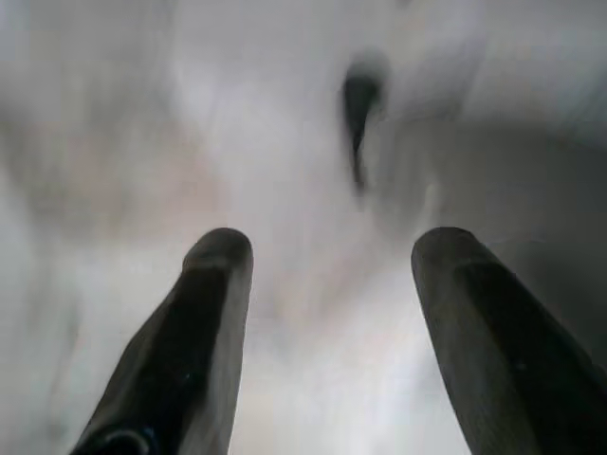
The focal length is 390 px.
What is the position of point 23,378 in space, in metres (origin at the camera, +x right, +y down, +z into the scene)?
(-0.582, 0.311, 0.793)

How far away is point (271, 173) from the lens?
1.999 feet

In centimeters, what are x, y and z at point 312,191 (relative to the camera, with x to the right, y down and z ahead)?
(0.8, -5.5, 61.3)

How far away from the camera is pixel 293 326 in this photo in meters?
0.666

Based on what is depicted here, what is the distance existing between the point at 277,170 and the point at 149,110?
0.216 metres

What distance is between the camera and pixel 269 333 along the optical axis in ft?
2.198

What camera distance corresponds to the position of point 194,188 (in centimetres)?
61.9

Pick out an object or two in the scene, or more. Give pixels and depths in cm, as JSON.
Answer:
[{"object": "blurred pale floor", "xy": [141, 141], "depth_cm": 60.6}]

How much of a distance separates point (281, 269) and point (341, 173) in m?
0.185

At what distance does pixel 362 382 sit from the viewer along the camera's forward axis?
2.264 ft

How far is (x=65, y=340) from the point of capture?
0.748m

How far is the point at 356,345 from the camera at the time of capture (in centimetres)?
67.1

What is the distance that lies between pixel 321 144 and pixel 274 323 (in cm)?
31.0

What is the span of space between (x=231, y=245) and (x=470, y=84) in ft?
1.955

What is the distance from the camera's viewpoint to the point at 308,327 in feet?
2.181

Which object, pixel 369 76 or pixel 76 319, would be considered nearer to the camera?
pixel 369 76

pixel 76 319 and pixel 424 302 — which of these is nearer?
pixel 424 302

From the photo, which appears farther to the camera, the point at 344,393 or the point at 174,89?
the point at 344,393
